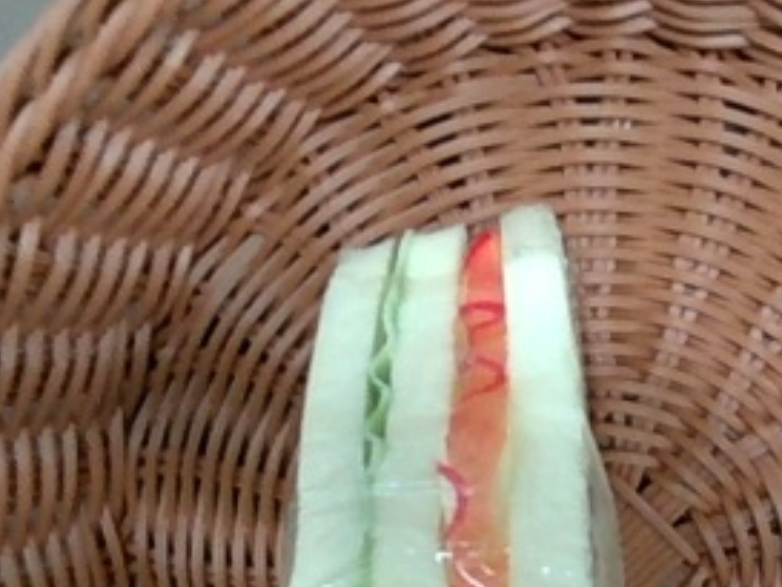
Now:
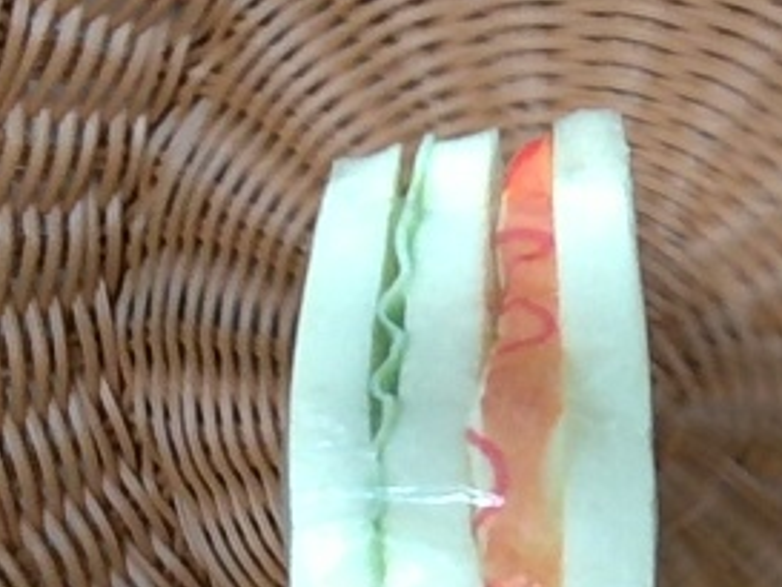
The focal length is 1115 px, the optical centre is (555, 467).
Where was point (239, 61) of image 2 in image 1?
[300, 204]
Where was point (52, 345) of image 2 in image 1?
[63, 471]
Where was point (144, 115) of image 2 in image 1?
[191, 245]
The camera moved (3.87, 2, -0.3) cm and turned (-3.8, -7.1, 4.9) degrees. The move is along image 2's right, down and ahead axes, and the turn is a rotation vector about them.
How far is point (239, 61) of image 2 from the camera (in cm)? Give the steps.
Match in image 1: (300, 204)
Lens distortion: small
Without the rotation = (300, 204) rotated by (3.8, 7.1, -4.9) degrees = (414, 148)
Parallax in x = 414 - 239 = 175 px
Pixels from centre = 414 - 555 = -141 px
Depth = (focal length * move right - pixels from centre * move ahead) / parallax = (1115 * 3.87 - (-141) * (-0.3)) / 175 = (4315.05 - 42.3) / 175 = 4272.75 / 175 = 24.4 cm
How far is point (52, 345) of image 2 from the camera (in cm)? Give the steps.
Match in image 1: (63, 471)
Lens distortion: small
Without the rotation = (63, 471) rotated by (3.8, 7.1, -4.9) degrees = (219, 433)
Parallax in x = 219 - 52 = 167 px
Pixels from centre = 219 - 555 = -336 px
Depth = (focal length * move right - pixels from centre * move ahead) / parallax = (1115 * 3.87 - (-336) * (-0.3)) / 167 = (4315.05 - 100.8) / 167 = 4214.25 / 167 = 25.2 cm
